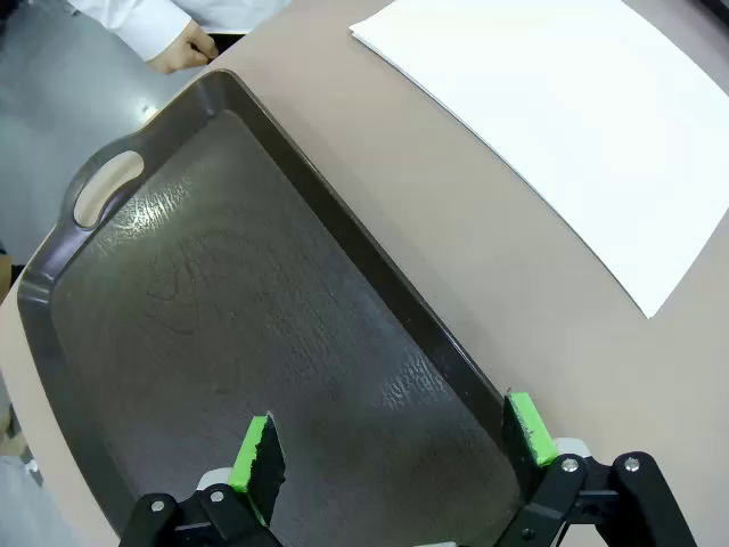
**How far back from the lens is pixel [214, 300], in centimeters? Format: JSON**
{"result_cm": 26.0}

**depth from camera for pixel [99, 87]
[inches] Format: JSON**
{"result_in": 56.1}

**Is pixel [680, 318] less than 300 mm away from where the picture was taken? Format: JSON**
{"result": true}

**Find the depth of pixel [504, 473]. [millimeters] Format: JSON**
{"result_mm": 215}

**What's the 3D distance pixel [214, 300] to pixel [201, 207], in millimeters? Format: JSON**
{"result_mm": 67}

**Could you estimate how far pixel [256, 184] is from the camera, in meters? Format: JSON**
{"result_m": 0.267}

